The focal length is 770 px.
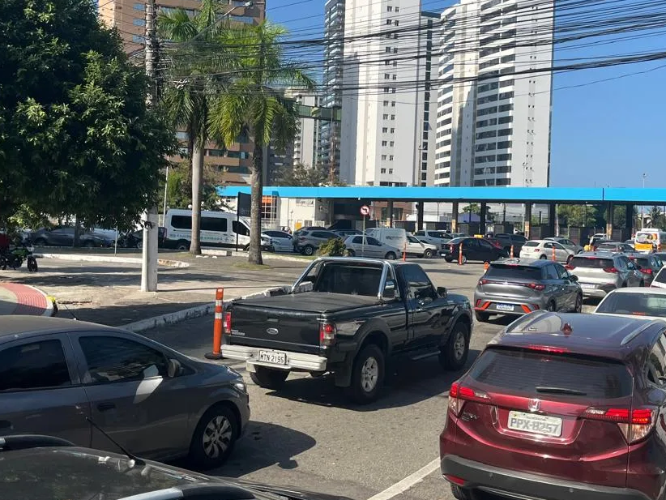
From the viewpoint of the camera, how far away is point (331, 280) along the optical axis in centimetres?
1169

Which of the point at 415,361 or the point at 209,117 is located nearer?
the point at 415,361

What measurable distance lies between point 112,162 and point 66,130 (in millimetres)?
869

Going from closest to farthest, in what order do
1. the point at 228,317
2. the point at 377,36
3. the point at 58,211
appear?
the point at 228,317 < the point at 58,211 < the point at 377,36

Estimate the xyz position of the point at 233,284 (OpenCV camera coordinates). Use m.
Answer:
(-3.16, 1.10, 24.70)

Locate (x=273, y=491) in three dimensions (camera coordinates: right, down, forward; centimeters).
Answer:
(-25, 103, 335)

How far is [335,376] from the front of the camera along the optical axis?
31.6 feet

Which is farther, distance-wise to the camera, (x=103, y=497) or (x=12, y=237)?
(x=12, y=237)

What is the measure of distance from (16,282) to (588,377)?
2107 centimetres

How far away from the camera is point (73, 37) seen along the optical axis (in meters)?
13.2

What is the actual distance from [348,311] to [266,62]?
2352cm

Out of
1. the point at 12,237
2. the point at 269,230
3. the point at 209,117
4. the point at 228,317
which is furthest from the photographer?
the point at 269,230

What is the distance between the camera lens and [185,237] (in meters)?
44.0

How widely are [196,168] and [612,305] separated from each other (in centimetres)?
2535

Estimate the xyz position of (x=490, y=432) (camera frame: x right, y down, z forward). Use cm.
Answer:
(119, 137, 582)

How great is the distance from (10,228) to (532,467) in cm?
1403

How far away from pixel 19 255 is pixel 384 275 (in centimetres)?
1919

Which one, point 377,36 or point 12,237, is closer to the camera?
point 377,36

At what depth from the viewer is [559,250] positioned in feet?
150

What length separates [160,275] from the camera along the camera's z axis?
89.0 ft

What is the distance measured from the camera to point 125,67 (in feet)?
44.9

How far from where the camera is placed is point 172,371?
695 cm

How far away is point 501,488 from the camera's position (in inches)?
225
